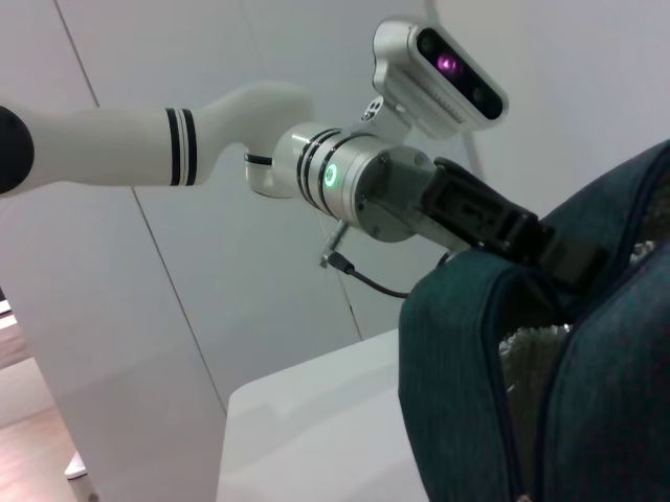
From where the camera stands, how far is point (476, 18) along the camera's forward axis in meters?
1.06

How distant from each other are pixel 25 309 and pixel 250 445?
39.10 inches

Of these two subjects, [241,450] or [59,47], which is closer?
[241,450]

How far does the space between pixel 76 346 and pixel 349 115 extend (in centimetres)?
82.1

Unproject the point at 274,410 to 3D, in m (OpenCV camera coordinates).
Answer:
(-0.078, 0.183, 0.737)

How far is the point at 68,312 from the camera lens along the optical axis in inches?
57.53

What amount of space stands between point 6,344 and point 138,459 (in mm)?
2117

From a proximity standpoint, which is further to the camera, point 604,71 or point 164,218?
point 164,218

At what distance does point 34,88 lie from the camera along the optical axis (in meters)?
1.34

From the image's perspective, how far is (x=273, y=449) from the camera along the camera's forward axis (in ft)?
2.15

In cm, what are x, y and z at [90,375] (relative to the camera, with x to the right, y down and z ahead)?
(-59.0, 28.9, 150.0)

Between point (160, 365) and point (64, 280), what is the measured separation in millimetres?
292

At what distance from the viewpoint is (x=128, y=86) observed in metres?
1.34

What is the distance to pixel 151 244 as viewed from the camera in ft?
4.71

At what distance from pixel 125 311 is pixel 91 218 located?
0.23 metres

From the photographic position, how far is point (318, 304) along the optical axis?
4.919ft

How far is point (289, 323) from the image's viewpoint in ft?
4.95

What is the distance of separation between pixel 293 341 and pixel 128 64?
0.71m

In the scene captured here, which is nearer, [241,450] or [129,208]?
[241,450]

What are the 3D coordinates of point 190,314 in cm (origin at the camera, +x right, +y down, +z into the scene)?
(-35.6, 14.4, 148.6)

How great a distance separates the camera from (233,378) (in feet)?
5.03
